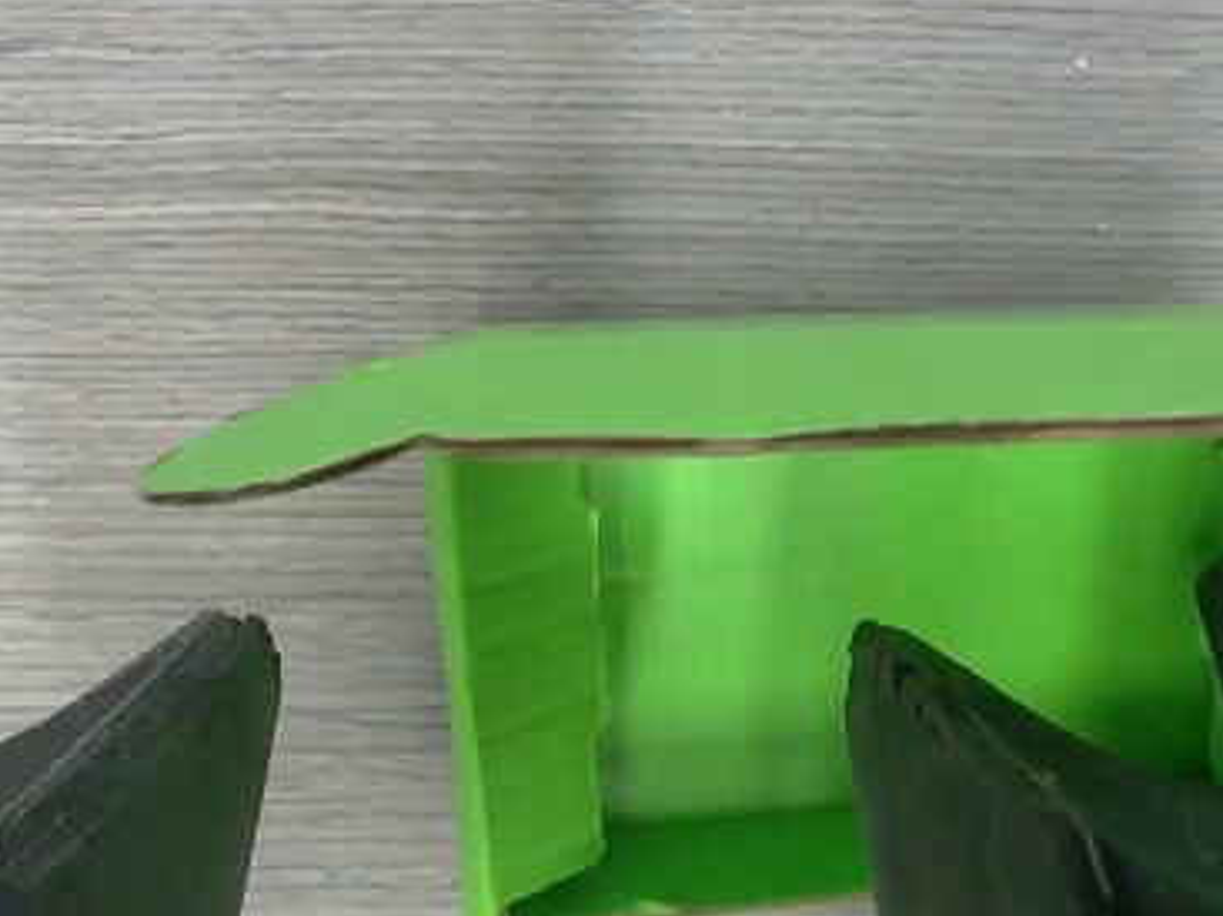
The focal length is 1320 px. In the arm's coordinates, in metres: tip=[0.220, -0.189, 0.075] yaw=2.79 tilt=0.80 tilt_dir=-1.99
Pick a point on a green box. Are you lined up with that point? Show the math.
Green box: pixel (676, 509)
Going straight down, the gripper lands at: (542, 608)
Offset right in the picture ≈ 0.022 m
Offset up in the picture ≈ 0.012 m
Picture right, in the arm's axes = (cos(yaw), sin(yaw)) = (cos(2.79), sin(2.79)) = (-0.939, 0.344)
Picture up, in the arm's axes = (-sin(yaw), cos(yaw)) = (-0.344, -0.939)
Move = offset right · picture right + offset up · picture up = 0.022 · (-0.939, 0.344) + 0.012 · (-0.344, -0.939) = (-0.025, -0.004) m
Target = tip + move = (0.220, -0.189) + (-0.025, -0.004) = (0.195, -0.193) m
Length of the move = √((-0.025)² + (-0.004)²) = 0.025 m
Lined up (within 0.02 m)? 0.025 ≥ 0.02, so no
